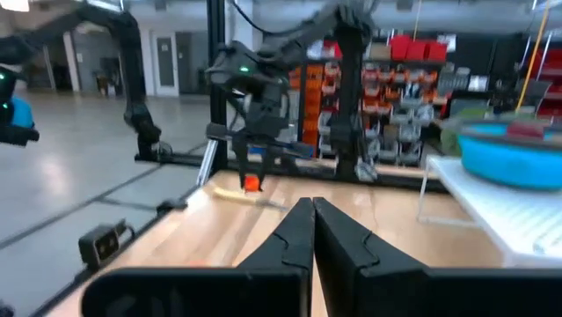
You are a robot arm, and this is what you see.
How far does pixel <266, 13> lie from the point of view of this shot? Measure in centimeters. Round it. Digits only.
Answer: 468
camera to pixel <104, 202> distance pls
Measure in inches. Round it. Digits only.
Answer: 91
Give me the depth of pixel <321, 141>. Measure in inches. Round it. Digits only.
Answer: 98
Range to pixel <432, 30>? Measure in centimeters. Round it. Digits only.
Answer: 421
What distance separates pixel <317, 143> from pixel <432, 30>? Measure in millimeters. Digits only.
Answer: 3069
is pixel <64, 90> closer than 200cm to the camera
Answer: no
